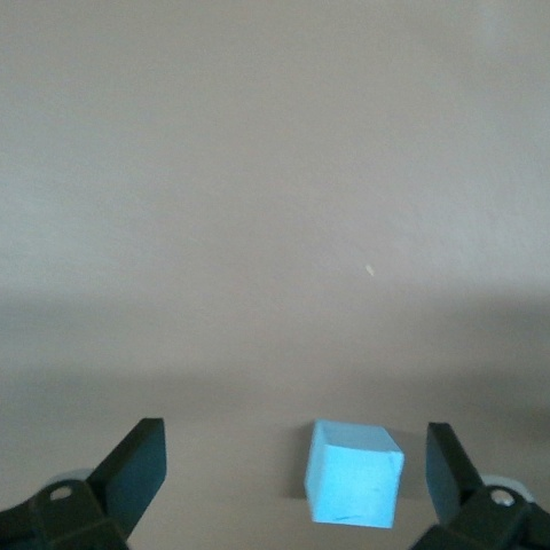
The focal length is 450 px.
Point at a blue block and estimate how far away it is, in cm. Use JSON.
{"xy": [354, 472], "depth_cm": 32.0}
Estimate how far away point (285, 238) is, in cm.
37.1
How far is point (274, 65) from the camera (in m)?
0.366
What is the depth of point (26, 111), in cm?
34.7
